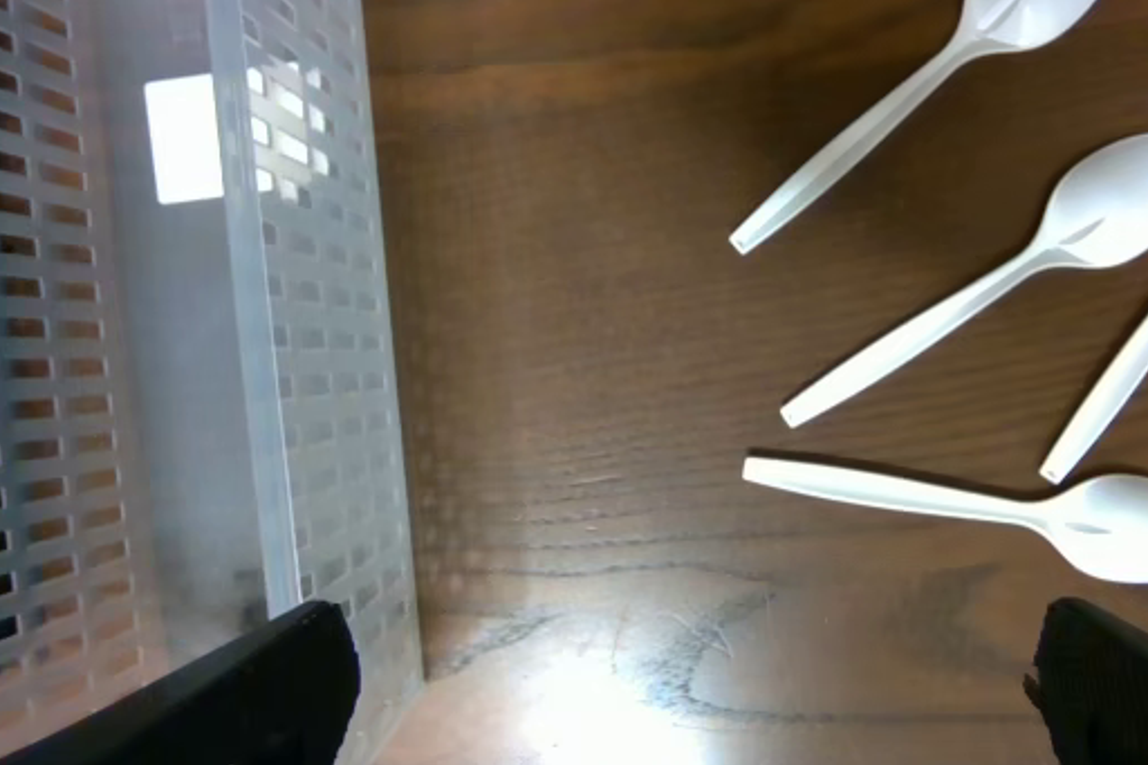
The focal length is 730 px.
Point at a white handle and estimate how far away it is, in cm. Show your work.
Pixel: (880, 360)
Edge pixels: (784, 419), (1038, 259)
Size in pixels = sqrt((1038 - 784)**2 + (419 - 259)**2) = 300 px
Real size ~ 10.2 cm
Distance = focal length * real size / size in pixels = 730 * 10.2 / 300 = 24.8 cm
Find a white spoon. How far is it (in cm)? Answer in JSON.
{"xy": [1140, 535], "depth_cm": 24.8}
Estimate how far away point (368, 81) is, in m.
0.260
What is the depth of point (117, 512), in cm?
26.5
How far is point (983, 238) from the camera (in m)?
0.250
